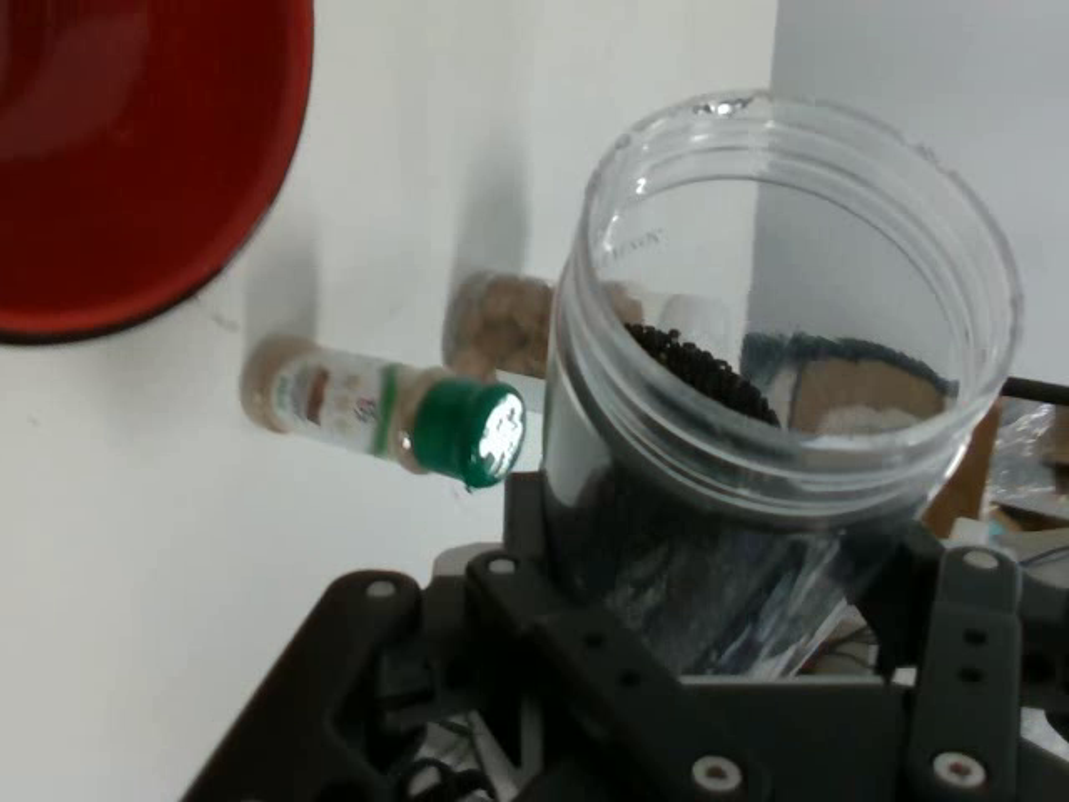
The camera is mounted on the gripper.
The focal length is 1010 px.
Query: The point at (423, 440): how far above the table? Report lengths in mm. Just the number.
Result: 82
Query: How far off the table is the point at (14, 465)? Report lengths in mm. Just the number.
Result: 0
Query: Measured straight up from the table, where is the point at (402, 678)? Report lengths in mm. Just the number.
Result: 199
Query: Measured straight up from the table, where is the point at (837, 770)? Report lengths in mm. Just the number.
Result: 255
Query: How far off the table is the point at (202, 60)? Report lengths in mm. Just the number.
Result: 37
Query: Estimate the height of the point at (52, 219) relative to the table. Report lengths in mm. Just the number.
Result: 29
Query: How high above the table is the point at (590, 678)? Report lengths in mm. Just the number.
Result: 230
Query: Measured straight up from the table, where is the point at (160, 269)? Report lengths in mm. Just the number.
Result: 57
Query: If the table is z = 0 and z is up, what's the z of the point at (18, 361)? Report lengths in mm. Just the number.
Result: 0
